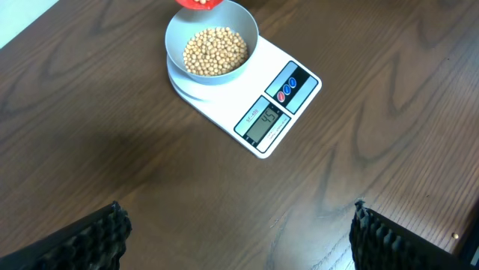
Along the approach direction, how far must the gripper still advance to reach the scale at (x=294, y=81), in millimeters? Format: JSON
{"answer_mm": 288}
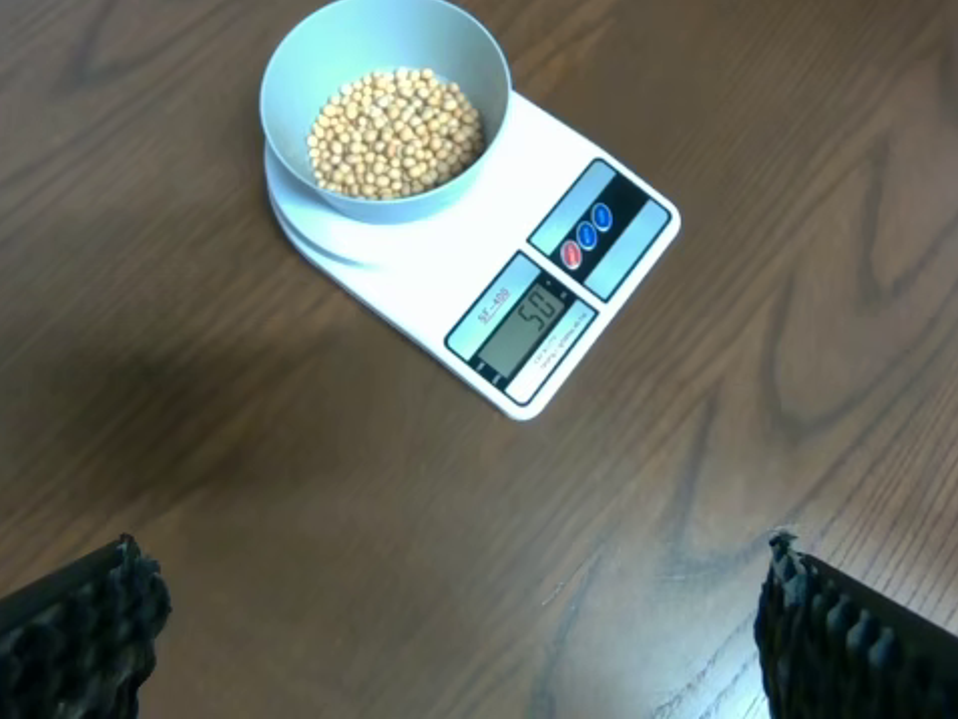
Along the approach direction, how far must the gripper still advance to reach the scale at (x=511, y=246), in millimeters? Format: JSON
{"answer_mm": 272}
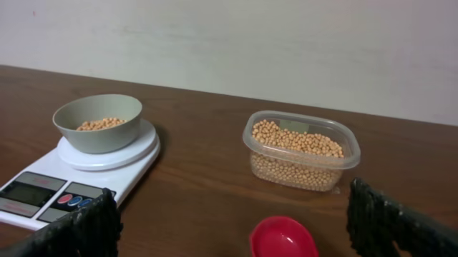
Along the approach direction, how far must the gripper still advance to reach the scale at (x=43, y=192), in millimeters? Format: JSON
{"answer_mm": 154}
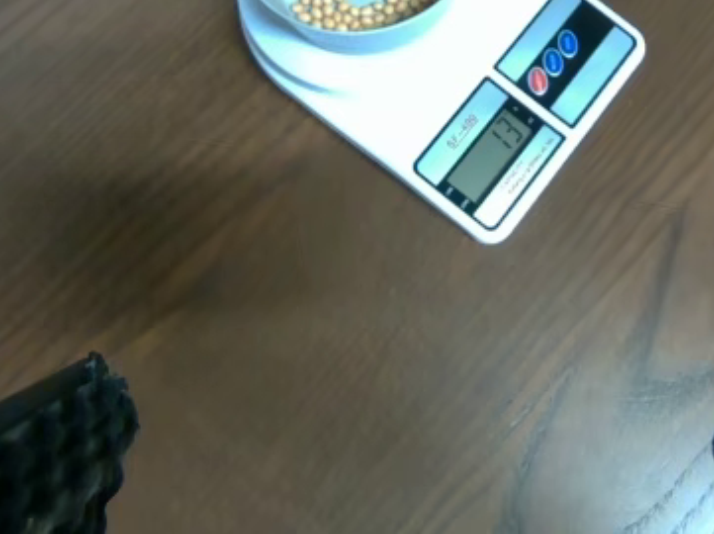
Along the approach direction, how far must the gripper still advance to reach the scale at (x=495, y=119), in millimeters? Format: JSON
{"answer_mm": 255}
